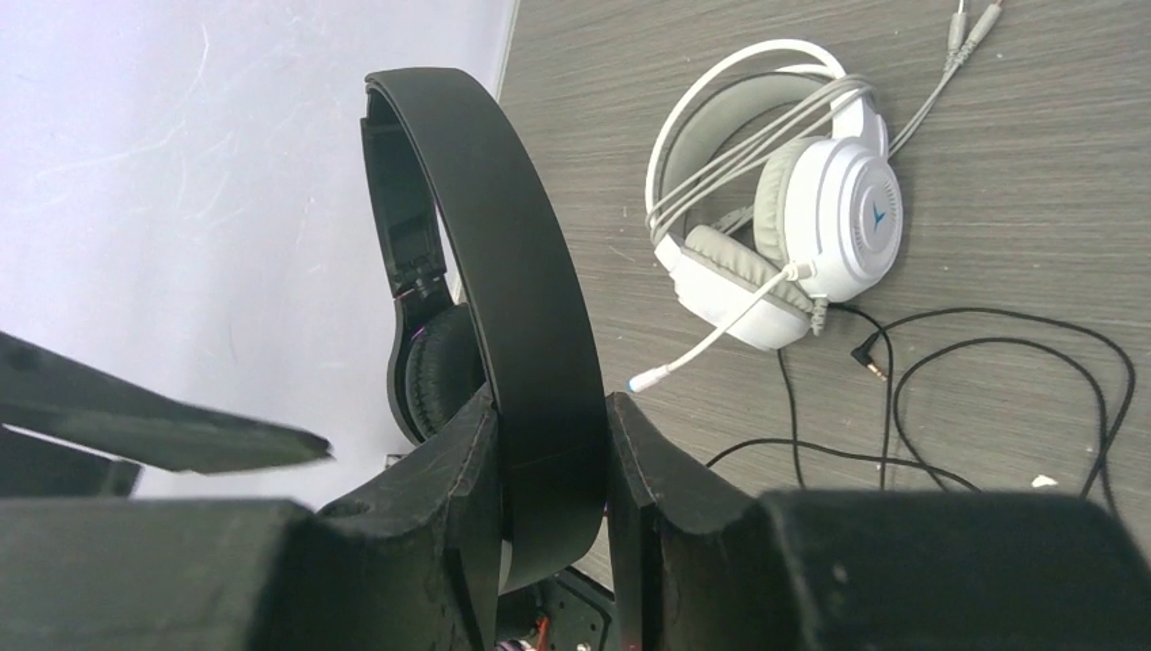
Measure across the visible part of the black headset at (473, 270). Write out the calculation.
Actual span ≈ 12.1 cm
Endpoints: (437, 70), (530, 582)
Span in pixels = √((530 − 437)² + (582 − 70)²) = 520 px
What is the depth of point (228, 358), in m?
0.641
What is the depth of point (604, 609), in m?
0.507
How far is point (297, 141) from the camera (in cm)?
65.1
